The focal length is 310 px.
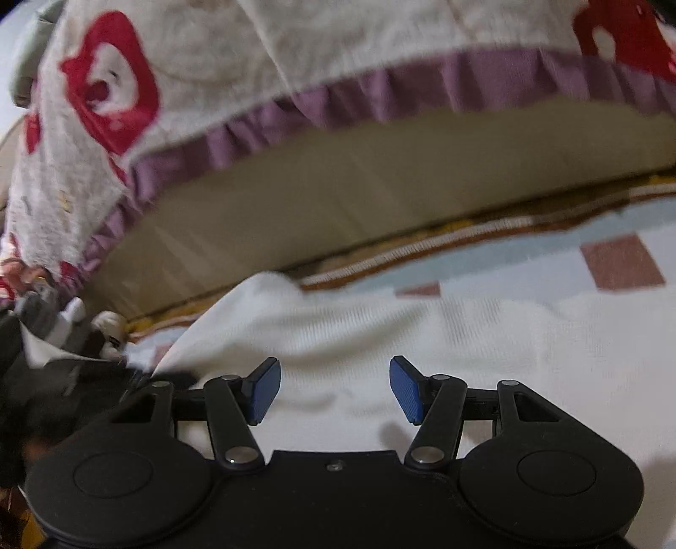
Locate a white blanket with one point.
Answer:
(211, 63)

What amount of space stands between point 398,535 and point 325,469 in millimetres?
20

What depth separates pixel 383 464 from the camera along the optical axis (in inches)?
2.13

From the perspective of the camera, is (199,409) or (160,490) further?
(199,409)

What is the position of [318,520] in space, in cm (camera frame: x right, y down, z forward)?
(-0.2, 3.6, 4.0)

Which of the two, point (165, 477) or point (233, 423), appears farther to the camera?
point (233, 423)

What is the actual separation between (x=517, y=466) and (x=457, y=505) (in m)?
0.02

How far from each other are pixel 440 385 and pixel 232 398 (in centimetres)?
6.5

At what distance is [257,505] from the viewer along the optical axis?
42mm

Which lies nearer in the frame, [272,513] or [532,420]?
[272,513]

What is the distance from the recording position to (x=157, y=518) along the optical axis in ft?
0.11

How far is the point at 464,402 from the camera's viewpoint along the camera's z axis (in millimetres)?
86

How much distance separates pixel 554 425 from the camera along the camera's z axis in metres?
0.06

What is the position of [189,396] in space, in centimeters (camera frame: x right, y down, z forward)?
(-4.5, 3.3, 8.8)

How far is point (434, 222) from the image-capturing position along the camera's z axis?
36.7 centimetres

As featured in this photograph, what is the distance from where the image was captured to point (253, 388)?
10.1 centimetres

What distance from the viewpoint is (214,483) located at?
4.6cm

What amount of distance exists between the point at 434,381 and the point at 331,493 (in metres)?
0.06
